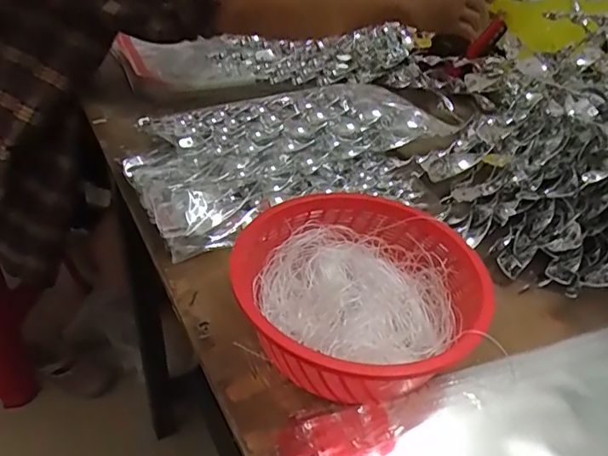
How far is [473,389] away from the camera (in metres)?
0.377

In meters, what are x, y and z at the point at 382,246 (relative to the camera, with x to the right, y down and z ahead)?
(0.068, 0.016, 0.451)

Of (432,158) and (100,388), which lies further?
(100,388)

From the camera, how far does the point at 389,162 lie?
60.0 cm

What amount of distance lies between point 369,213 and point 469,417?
180mm

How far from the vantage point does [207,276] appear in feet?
1.469

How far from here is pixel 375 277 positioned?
42.9 cm

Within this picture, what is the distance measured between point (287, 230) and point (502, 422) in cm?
21.3

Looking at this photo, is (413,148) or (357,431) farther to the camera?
(413,148)

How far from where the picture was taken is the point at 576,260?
0.499m

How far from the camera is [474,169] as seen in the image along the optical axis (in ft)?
1.954

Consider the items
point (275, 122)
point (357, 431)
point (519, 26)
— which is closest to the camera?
point (357, 431)

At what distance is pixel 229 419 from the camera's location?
35.7 centimetres

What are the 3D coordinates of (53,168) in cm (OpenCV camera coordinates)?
(-34.4, -8.2, 71.8)

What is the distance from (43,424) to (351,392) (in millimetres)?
1005

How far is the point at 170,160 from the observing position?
0.506m

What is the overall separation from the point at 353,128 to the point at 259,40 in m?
0.335

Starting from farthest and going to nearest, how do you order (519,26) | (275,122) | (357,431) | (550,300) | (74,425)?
(74,425), (519,26), (275,122), (550,300), (357,431)

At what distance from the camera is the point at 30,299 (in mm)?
923

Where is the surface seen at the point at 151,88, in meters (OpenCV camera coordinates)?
(-0.222, -0.204, 0.760)

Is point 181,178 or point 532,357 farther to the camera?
point 181,178

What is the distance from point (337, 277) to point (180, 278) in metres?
0.135

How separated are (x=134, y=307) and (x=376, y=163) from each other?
681mm
